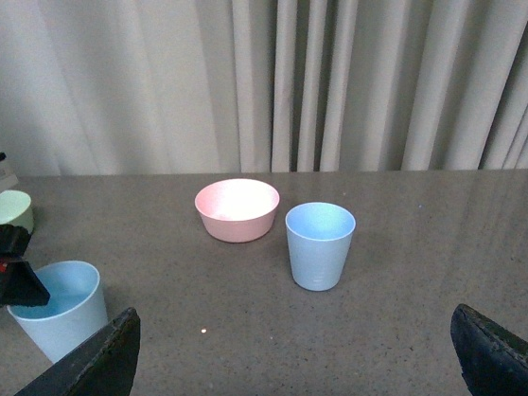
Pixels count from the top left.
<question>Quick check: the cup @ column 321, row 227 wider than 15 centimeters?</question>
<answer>No</answer>
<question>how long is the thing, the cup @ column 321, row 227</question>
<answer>10.3 centimeters</answer>
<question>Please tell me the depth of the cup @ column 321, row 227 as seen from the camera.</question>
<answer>45.5 centimeters</answer>
